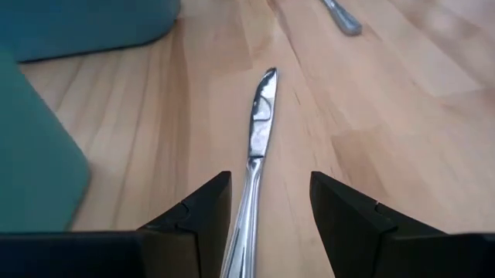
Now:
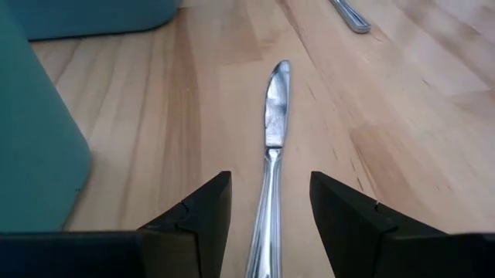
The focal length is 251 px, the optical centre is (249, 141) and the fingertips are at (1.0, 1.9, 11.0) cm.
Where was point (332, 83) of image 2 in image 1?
[319, 88]
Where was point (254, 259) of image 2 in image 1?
[230, 263]
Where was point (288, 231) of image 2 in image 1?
[263, 237]
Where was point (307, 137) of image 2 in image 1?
[289, 144]
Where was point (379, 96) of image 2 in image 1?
[364, 100]
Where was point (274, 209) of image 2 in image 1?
[252, 215]
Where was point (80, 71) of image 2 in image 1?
[83, 87]
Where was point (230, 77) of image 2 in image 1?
[220, 87]
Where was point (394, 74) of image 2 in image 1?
[382, 77]
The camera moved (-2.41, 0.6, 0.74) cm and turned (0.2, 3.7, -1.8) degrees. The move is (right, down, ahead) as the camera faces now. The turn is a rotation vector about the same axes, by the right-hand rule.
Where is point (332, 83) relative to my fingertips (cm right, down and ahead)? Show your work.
In image 1: (319, 88)
Lens distortion: small
Corrected for the turn = (319, 88) rotated by (-0.2, -3.7, 1.8) degrees = (303, 92)
Shift in x = 303 − 332 = -29 px
Pixels from centre = 303 − 249 = 54 px
Depth = (focal length × move right − pixels from centre × move ahead) / shift = (251 × (-2.41) − 54 × 0.74) / (-29) = (-604.91 − 39.96) / (-29) = -644.87 / (-29) = 22.2 cm
Right of the camera = (x − centre x) × depth / focal length = (332 − 249) × 22.2 / 251 = 7.3 cm
Down from the camera = (y − centre y) × depth / focal length = (83 − 141) × 22.2 / 251 = -5.1 cm
Offset = (right, down, depth) − fingertips = (7.3, -5.1, 22.2) − (1.0, 1.9, 11.0) = (6.3, -7.0, 11.2) cm
Would closing now pinch that exact spot? no
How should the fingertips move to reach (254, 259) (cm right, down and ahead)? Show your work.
In image 1: (230, 263)
Lens distortion: small
Corrected for the turn = (230, 263) rotated by (-0.2, -3.7, 1.8) degrees = (210, 264)
Shift in x = 210 − 254 = -44 px
Pixels from centre = 210 − 249 = -39 px
Depth = (focal length × move right − pixels from centre × move ahead) / shift = (251 × (-2.41) − (-39) × 0.74) / (-44) = (-604.91 − (-28.86)) / (-44) = -576.05 / (-44) = 13.1 cm
Right of the camera = (x − centre x) × depth / focal length = (254 − 249) × 13.1 / 251 = 0.3 cm
Down from the camera = (y − centre y) × depth / focal length = (259 − 141) × 13.1 / 251 = 6.2 cm
Offset = (right, down, depth) − fingertips = (0.3, 6.2, 13.1) − (1.0, 1.9, 11.0) = (-0.7, 4.3, 2.1) cm
Would closing now pinch that exact spot? no
